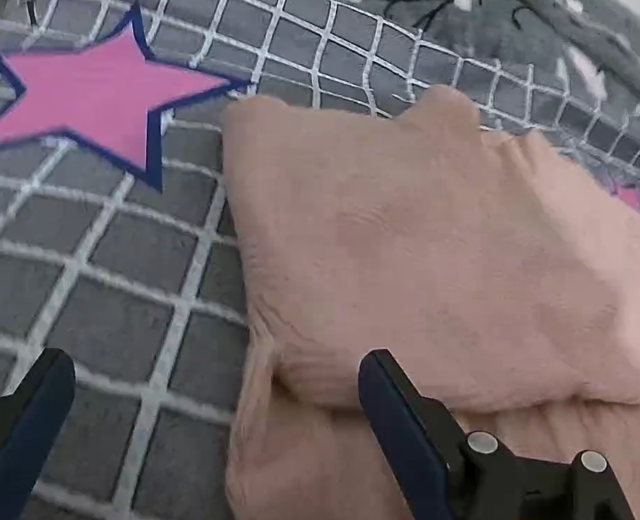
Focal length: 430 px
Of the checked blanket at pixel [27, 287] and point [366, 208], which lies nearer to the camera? The checked blanket at pixel [27, 287] is nearer.
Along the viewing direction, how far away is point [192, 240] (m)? 0.168 m from the camera.
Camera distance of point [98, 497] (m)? Depth: 0.093 m.
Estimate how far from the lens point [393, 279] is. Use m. 0.152 m.
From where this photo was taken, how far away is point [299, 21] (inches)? The camera is 12.0 in from point [299, 21].
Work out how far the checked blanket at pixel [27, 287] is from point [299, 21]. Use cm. It comes to 28.3 cm.
